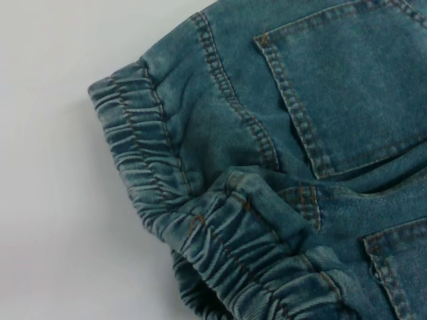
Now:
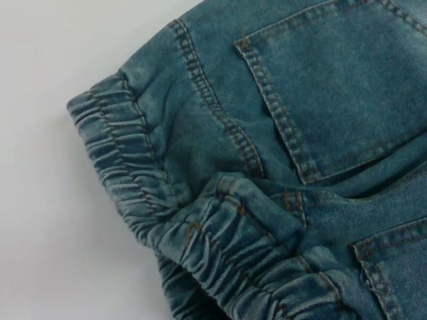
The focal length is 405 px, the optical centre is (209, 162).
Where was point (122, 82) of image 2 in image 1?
[142, 70]
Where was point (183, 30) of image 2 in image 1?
[205, 23]
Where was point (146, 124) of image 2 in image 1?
[163, 112]
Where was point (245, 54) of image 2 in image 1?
[264, 49]
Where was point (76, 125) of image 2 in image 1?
[96, 109]
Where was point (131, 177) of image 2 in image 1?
[145, 163]
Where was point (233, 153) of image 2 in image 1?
[250, 143]
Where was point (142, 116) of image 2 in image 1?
[160, 104]
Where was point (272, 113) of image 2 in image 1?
[289, 108]
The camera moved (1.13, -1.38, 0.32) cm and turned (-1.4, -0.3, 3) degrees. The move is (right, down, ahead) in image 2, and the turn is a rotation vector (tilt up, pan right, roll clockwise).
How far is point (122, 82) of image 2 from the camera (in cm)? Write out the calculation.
Same point in image 1: (142, 70)
Lens distortion: small
Without the rotation = (142, 70) rotated by (1.4, 0.3, -3) degrees = (139, 63)
Shift in y = 63 − 82 = -19 px
Pixels from centre = 63 − 162 = -99 px
Depth = (focal length × move down − pixels from centre × move ahead) ÷ shift = (405 × (-1.38) − (-99) × 0.32) ÷ (-19) = (-558.9 − (-31.68)) ÷ (-19) = -527.22 ÷ (-19) = 27.7 cm
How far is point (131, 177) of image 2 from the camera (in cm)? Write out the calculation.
Same point in image 1: (145, 163)
Lens distortion: small
Without the rotation = (145, 163) rotated by (1.4, 0.3, -3) degrees = (147, 156)
Shift in y = 156 − 177 = -21 px
Pixels from centre = 156 − 162 = -6 px
Depth = (focal length × move down − pixels from centre × move ahead) ÷ shift = (405 × (-1.38) − (-6) × 0.32) ÷ (-21) = (-558.9 − (-1.92)) ÷ (-21) = -556.98 ÷ (-21) = 26.5 cm
